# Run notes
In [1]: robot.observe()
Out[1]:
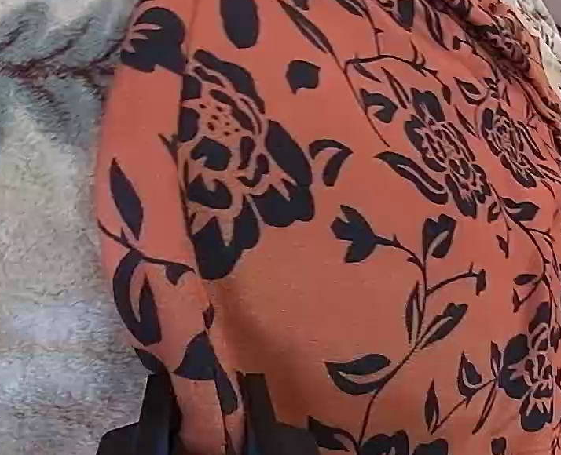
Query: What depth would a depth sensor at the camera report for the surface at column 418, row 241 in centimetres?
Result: ~18.8 centimeters
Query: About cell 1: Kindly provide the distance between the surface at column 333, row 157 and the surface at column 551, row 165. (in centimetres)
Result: ~28.3 centimeters
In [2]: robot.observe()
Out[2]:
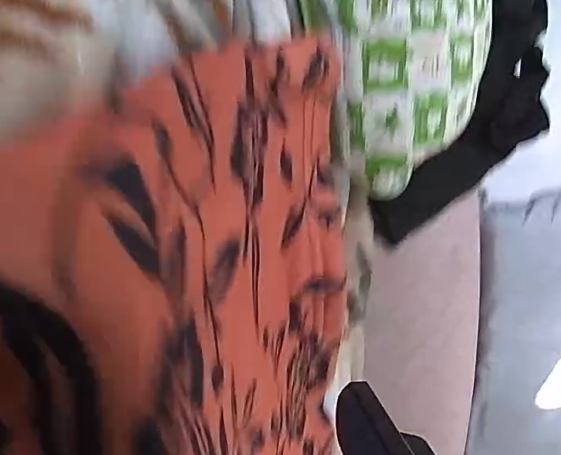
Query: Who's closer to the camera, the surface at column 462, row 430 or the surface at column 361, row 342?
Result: the surface at column 361, row 342
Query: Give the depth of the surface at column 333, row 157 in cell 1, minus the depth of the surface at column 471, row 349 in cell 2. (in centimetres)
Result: -52.0 centimeters
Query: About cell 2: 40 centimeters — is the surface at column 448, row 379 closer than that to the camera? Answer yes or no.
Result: no
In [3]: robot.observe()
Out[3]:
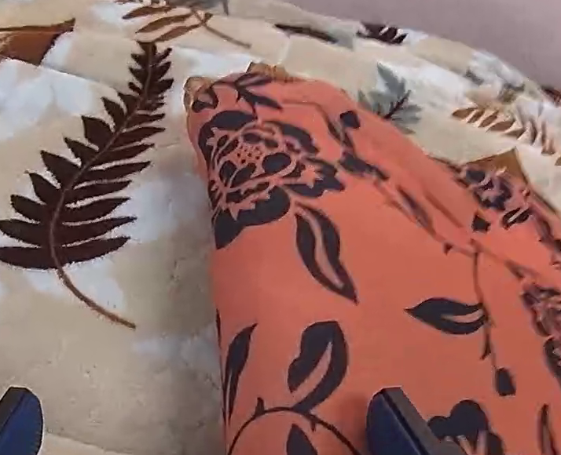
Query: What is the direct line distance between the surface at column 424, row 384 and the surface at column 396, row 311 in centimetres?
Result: ~2.5 centimeters
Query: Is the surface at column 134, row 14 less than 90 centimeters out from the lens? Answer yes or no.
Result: yes
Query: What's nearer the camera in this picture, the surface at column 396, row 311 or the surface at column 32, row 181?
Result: the surface at column 396, row 311
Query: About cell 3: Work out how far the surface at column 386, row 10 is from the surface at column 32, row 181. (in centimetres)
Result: ~43.5 centimeters
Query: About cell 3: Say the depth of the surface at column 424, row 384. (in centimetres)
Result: ~13.5 centimeters
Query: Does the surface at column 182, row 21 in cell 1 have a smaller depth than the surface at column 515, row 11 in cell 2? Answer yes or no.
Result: yes
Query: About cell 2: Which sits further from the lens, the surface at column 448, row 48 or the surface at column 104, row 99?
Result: the surface at column 448, row 48
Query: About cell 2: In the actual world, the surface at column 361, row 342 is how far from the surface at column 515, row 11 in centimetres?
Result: ~46.2 centimeters
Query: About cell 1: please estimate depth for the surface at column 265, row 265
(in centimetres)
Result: ~13.6 centimeters
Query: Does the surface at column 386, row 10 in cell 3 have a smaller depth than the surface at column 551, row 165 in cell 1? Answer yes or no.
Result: no
